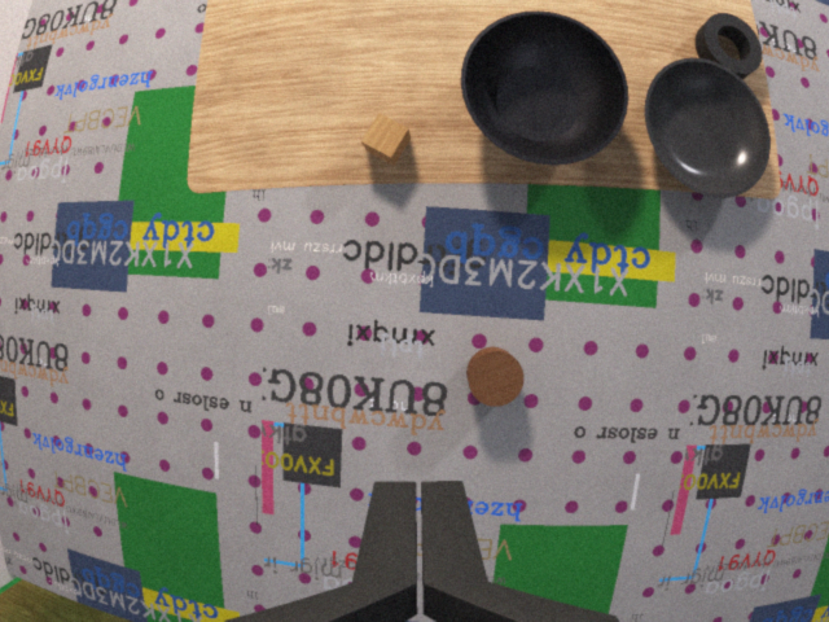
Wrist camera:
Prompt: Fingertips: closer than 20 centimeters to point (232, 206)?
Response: No.

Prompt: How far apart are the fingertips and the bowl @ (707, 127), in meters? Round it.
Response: Around 0.38 meters.

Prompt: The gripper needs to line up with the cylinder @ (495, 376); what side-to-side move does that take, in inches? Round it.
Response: Right: 2 inches.

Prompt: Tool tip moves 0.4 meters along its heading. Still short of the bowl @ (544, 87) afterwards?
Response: No.

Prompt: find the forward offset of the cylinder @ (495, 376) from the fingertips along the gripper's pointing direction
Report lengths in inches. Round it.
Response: Around 9 inches.

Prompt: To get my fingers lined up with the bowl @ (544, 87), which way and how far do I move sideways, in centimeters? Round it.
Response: Right: 9 centimeters.

